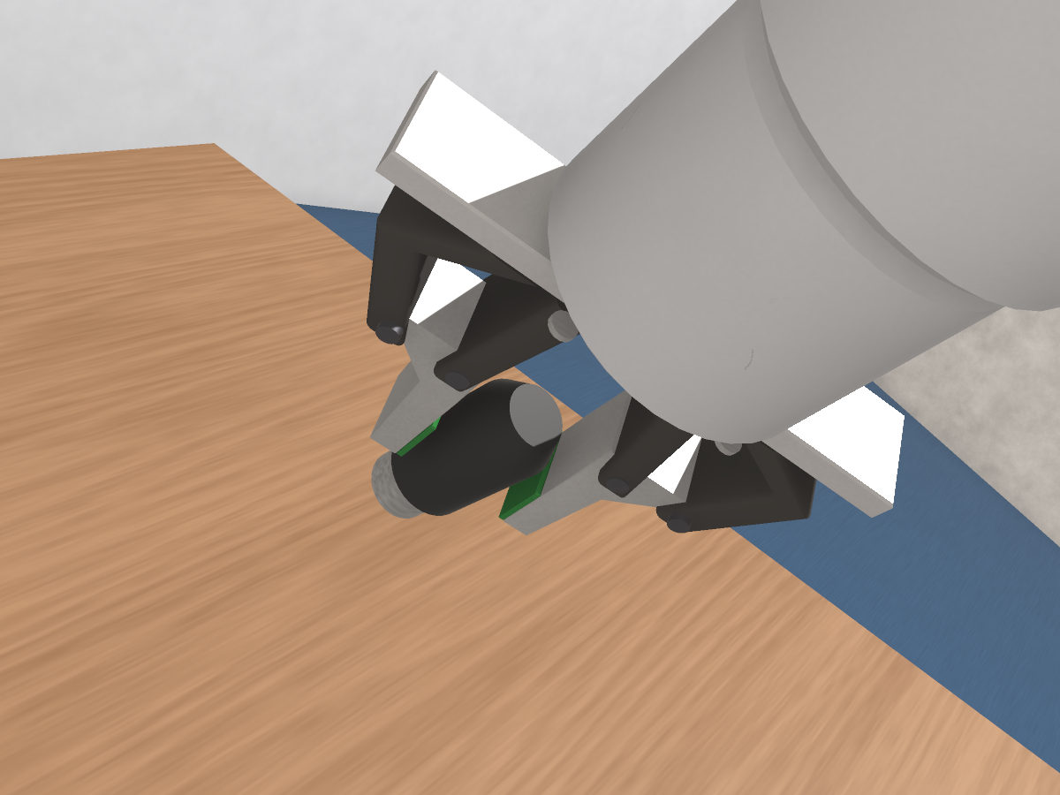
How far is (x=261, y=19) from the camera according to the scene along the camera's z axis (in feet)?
7.245

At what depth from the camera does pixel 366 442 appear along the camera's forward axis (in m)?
0.465

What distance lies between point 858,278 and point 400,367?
14.66 inches

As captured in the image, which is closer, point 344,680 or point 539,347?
point 539,347

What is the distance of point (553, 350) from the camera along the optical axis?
243.3 centimetres

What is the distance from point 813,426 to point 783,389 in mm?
39

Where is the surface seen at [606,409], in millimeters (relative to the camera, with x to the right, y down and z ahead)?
(15, 2, 251)

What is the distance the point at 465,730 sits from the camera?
1.197 ft

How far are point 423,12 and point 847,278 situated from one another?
91.92 inches

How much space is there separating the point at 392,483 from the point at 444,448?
0.023m

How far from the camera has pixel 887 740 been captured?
0.447 metres

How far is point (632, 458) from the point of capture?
0.759 ft

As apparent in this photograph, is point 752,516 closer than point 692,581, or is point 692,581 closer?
point 752,516

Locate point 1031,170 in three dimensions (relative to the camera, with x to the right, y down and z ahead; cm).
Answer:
(5.4, -2.5, 13.8)

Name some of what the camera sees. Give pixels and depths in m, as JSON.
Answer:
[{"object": "plug", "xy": [472, 451], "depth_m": 0.249}]

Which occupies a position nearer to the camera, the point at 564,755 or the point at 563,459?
the point at 563,459

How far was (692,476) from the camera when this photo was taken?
0.246 m

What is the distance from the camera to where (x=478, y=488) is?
25.6 centimetres
